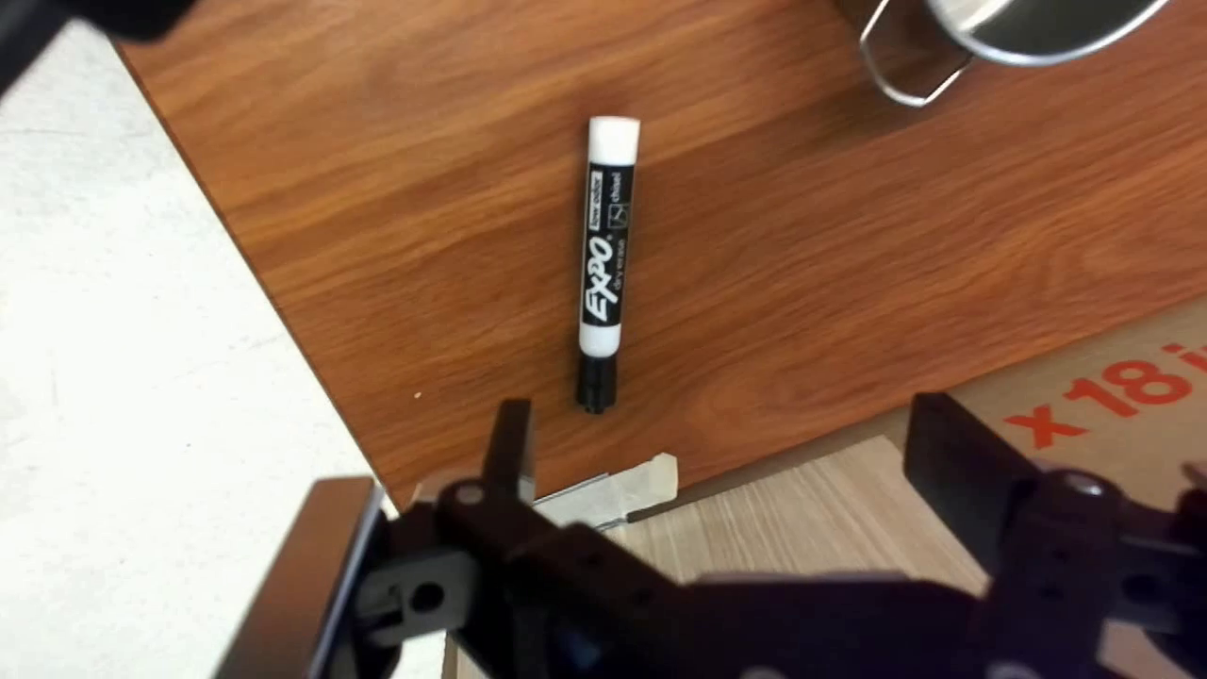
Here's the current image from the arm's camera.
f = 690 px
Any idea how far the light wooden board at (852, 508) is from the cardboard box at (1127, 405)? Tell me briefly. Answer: About 12.3 cm.
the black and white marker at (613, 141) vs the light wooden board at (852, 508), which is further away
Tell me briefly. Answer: Farther: the light wooden board
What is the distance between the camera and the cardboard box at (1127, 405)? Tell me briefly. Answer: I'd estimate 29.3 cm.
